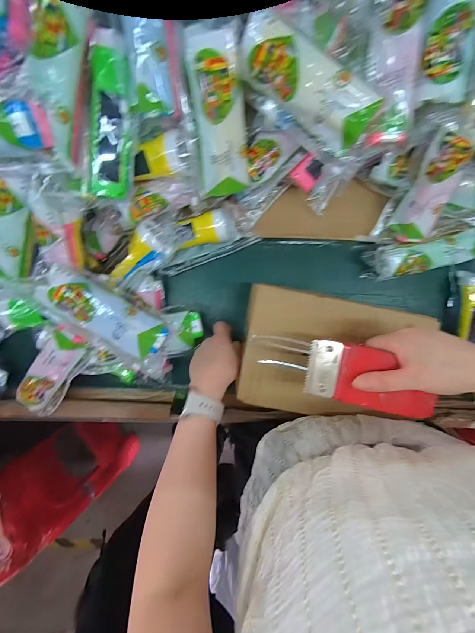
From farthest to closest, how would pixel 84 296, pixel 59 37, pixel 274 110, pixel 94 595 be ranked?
pixel 94 595, pixel 84 296, pixel 274 110, pixel 59 37

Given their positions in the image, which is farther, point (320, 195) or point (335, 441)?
point (320, 195)

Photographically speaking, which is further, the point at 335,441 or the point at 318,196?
the point at 318,196

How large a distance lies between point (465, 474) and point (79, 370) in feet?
1.561

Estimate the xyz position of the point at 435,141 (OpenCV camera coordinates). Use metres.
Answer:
(0.254, -0.224, 0.352)

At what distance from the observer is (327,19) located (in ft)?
0.939

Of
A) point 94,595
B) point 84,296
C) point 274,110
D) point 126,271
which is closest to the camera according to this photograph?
point 274,110

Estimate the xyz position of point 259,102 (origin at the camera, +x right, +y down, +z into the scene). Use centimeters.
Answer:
(2.7, -25.8, 33.0)

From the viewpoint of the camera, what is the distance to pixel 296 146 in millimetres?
367

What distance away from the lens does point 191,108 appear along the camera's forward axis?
0.312 metres

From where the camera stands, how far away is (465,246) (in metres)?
0.439

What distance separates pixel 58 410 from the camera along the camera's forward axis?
474 mm

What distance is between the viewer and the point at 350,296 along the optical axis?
499 mm

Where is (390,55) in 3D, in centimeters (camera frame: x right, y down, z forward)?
(16.2, -27.6, 29.0)

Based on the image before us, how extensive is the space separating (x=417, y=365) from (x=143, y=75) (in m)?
0.405

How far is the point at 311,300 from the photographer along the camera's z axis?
1.247 feet

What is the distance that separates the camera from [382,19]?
283 millimetres

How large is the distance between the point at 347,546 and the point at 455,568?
5.0 centimetres

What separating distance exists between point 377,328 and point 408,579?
306 millimetres

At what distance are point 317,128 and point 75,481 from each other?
3.609ft

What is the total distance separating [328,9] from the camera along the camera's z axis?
0.924 ft

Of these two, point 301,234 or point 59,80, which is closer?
point 59,80

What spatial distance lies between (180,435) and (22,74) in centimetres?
41.6
